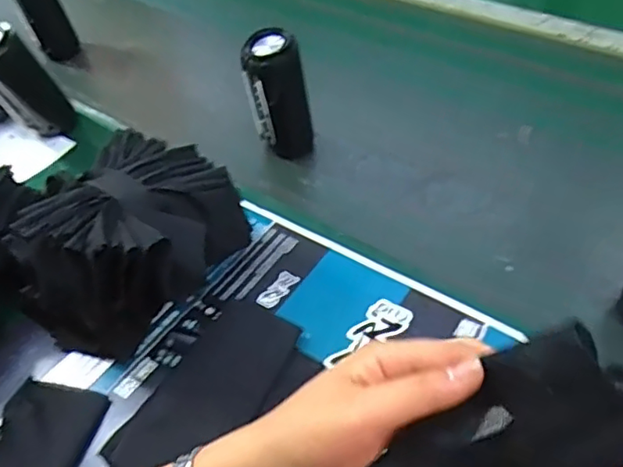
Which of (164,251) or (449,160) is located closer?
(164,251)

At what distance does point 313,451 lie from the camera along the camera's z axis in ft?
0.938

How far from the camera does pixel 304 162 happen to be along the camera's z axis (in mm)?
681

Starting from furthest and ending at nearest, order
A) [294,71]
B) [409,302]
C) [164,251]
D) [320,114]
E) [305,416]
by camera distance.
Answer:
[320,114]
[294,71]
[409,302]
[164,251]
[305,416]

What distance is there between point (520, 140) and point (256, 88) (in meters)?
0.311

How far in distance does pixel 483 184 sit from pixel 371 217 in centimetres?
13.5

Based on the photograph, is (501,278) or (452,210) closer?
(501,278)

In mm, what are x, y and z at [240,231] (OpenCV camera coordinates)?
(-65, -2, 533)

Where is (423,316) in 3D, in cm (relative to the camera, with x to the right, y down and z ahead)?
(10.1, 7.5, 52.7)

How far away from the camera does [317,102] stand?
0.733 meters

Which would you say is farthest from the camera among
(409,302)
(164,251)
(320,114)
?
(320,114)

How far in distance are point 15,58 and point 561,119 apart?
629 millimetres

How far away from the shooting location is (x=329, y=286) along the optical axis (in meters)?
0.556

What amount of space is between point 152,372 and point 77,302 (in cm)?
9.5

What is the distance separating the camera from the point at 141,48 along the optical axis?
0.896 meters

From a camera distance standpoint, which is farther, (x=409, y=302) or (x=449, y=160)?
(x=449, y=160)

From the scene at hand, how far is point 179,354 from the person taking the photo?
0.519 metres

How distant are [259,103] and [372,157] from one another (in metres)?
0.144

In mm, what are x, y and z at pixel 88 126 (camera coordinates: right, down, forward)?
(-277, -134, 723)

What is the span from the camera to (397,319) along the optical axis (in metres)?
0.526

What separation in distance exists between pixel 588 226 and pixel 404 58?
35.0 centimetres

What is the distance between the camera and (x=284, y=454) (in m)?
0.289

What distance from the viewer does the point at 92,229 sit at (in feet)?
1.537
